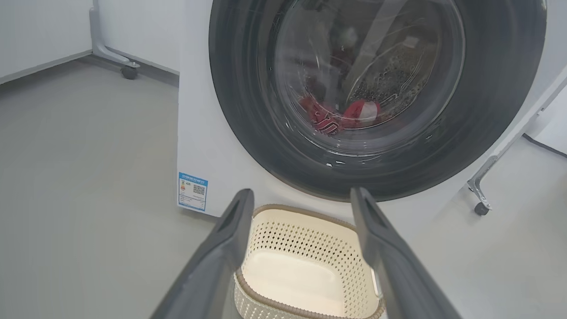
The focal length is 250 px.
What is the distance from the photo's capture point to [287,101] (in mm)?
432

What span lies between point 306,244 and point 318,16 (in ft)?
1.503

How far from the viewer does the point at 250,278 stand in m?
0.520

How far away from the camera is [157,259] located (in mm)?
503

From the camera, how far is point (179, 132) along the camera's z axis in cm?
46.6

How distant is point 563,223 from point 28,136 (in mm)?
2249

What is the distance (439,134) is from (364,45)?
18.9 cm

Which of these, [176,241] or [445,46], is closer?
[445,46]

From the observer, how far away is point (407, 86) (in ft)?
1.411

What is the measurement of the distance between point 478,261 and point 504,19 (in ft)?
2.669

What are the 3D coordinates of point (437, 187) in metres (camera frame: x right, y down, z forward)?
(0.294, 0.055, 0.464)

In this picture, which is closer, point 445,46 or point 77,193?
point 445,46

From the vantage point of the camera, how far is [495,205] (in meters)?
1.114

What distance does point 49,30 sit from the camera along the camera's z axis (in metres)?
0.778

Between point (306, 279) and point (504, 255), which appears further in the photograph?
point (504, 255)

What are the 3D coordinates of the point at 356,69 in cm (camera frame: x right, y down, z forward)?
(13.0, -16.0, 43.7)

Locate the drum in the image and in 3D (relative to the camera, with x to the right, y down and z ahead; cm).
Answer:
(394,75), at (19.6, -14.9, 42.9)

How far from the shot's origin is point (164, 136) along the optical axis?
0.798 metres
